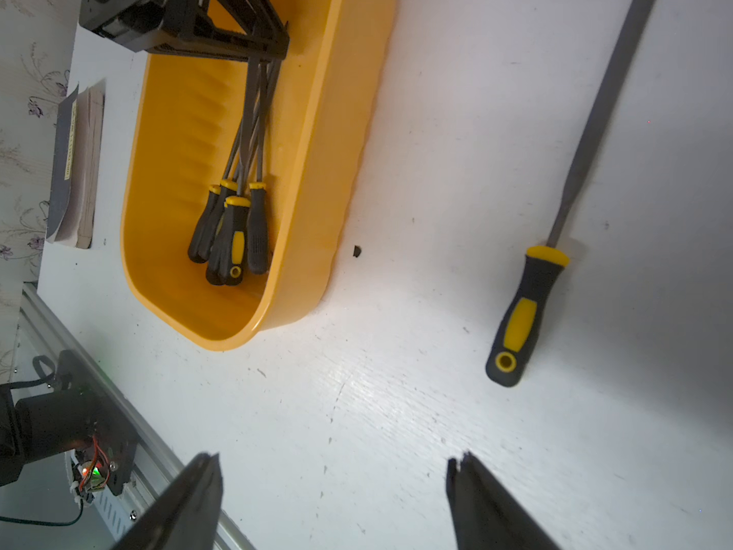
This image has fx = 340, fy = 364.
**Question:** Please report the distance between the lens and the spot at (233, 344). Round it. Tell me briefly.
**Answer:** Looks like 17 cm.

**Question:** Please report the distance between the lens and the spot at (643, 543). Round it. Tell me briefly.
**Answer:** Looks like 15 cm.

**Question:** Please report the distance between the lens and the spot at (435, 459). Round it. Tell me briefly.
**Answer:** Looks like 19 cm.

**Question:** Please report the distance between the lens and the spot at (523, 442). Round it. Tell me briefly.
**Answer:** Looks like 17 cm.

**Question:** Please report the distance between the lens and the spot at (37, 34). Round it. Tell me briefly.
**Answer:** Looks like 44 cm.

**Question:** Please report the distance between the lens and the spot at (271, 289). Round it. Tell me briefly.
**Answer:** Looks like 16 cm.

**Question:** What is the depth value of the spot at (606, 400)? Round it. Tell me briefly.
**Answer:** The camera is 16 cm from the spot at (606, 400).

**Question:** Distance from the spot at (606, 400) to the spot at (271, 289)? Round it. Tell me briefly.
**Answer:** Roughly 15 cm in a straight line.

